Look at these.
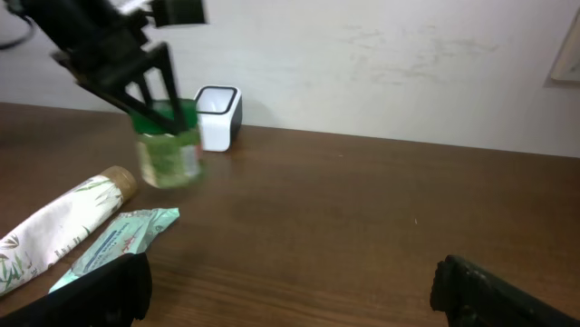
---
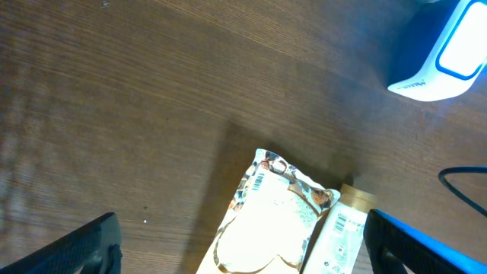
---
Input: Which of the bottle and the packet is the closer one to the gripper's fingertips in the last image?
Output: packet
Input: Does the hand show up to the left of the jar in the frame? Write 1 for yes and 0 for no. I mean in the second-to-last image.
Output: 0
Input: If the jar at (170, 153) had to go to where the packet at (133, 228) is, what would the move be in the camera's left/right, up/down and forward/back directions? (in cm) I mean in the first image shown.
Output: 4.1 to the left; 7.7 down; 0.7 forward
